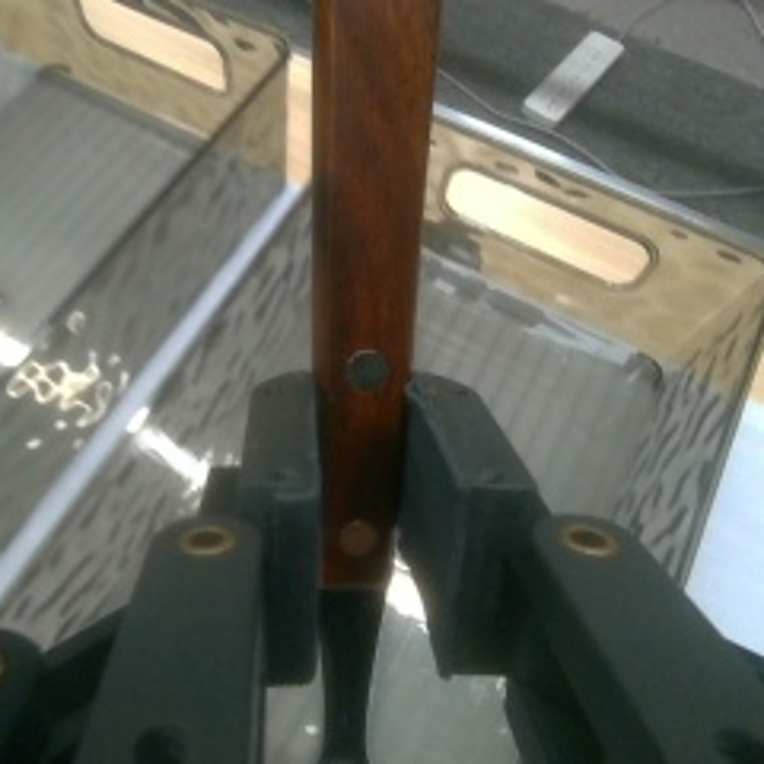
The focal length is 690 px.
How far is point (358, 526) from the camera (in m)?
0.091
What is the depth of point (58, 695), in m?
0.062
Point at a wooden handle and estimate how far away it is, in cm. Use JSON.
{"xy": [377, 36], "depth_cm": 7.2}
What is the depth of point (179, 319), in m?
0.298
